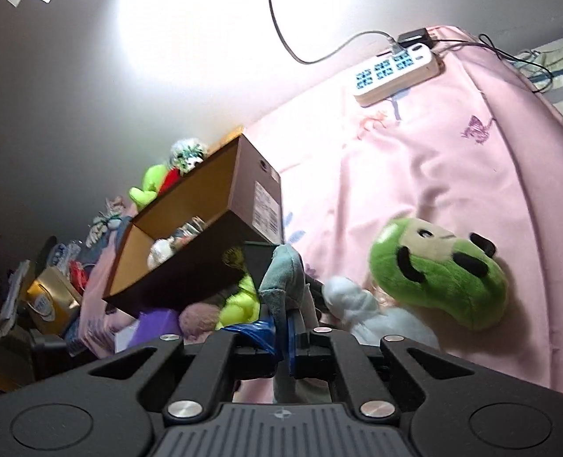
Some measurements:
The distance from the camera to point (145, 252) is 65.2 cm.
Of point (276, 92) and point (37, 297), the camera is farther from point (37, 297).
Point (246, 218) is at a depth of 40.9 cm.
The distance separating point (149, 399) and point (281, 154) is roughly 60.8 cm.
Point (20, 211) lies at roughly 120.7 cm from the camera.
Relative to the camera, point (149, 399) sits at a depth of 6.3 cm.
The estimated depth of point (281, 154) from the camera is 64.1 cm.
The segment joining point (37, 297) and point (145, 252) has a length of 65.0 cm.
